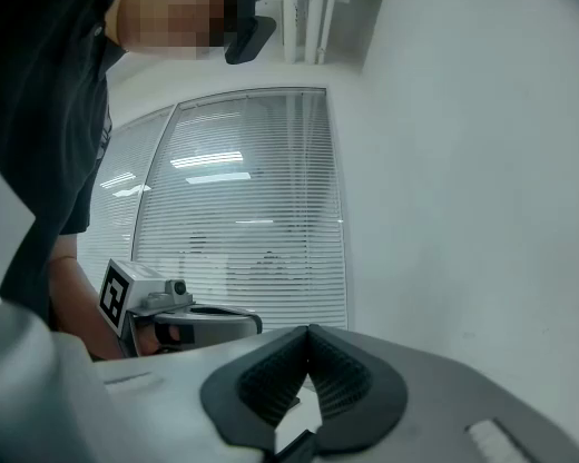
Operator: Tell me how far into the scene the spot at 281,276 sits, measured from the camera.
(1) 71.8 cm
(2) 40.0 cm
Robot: 1
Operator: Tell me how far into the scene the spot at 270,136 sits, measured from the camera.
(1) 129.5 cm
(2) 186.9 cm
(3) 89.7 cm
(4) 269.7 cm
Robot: 3
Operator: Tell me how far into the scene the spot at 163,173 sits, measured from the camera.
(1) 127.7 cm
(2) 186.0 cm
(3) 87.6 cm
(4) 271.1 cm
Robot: 3
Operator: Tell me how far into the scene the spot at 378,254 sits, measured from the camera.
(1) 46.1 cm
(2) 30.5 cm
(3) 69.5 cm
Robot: 3
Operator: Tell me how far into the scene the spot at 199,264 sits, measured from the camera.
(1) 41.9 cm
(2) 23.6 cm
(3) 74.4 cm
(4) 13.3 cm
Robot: 3
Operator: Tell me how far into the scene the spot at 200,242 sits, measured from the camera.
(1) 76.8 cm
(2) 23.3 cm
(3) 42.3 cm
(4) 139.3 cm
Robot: 1
